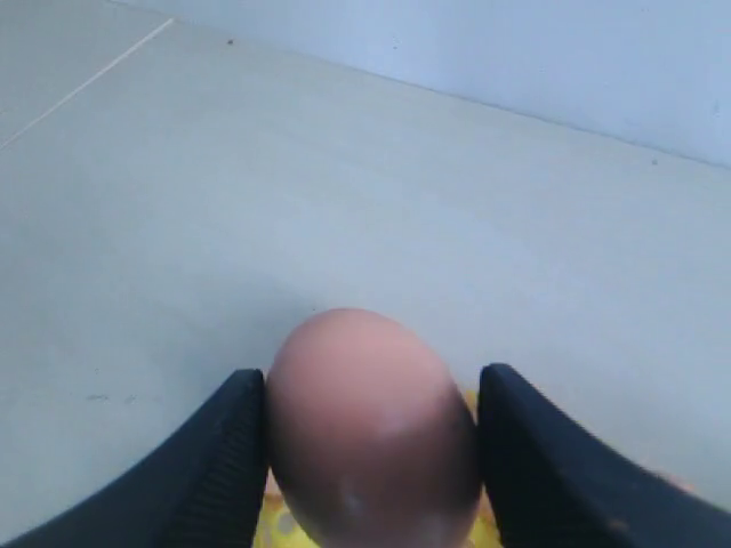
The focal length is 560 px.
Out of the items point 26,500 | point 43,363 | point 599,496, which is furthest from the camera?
point 43,363

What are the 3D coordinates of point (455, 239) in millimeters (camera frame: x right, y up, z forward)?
(64, 9, 391)

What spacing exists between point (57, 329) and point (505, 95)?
38.7 centimetres

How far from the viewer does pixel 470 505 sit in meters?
0.11

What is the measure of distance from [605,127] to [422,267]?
171mm

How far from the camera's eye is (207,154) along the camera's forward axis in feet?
1.69

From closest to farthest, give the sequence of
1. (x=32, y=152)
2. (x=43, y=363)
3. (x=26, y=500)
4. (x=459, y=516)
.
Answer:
(x=459, y=516), (x=26, y=500), (x=43, y=363), (x=32, y=152)

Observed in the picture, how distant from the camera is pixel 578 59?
38.6 cm

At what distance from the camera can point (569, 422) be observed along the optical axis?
0.299ft

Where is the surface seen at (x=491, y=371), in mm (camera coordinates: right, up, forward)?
(25, -24, 112)

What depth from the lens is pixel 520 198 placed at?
1.309ft

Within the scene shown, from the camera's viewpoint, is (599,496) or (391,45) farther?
(391,45)

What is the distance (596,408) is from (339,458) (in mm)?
241

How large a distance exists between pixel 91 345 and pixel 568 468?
398 mm

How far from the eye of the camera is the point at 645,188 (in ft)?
1.24

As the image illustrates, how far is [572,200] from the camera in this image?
0.39 m

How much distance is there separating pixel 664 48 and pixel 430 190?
172 mm

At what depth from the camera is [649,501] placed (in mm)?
69

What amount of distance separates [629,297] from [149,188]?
39.6 centimetres

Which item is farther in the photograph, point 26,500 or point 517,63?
point 517,63

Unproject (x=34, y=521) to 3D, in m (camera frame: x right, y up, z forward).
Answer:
(-0.192, -0.157, 0.332)

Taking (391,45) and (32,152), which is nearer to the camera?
(391,45)

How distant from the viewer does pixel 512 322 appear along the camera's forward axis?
34.1 centimetres
